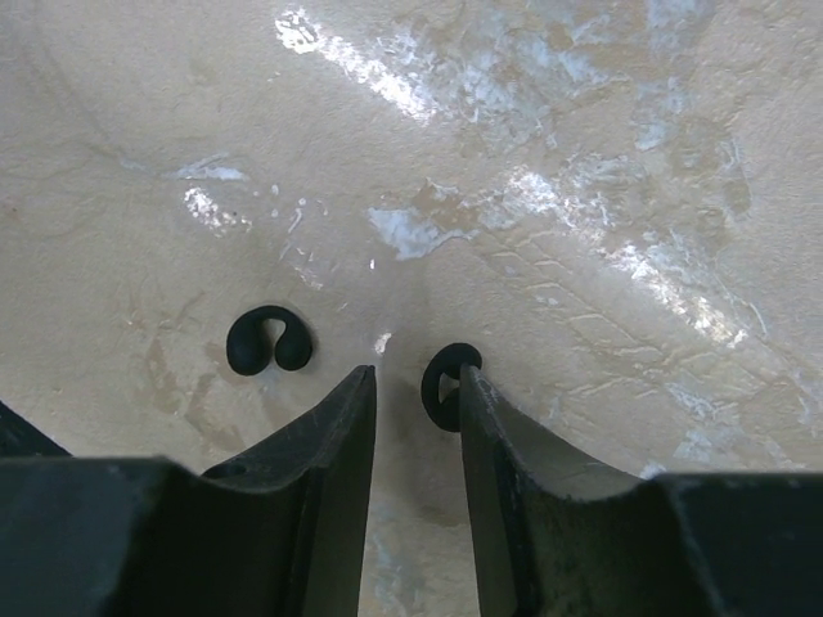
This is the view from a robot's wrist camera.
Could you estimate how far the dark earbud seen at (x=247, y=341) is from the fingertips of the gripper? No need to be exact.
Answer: 6 cm.
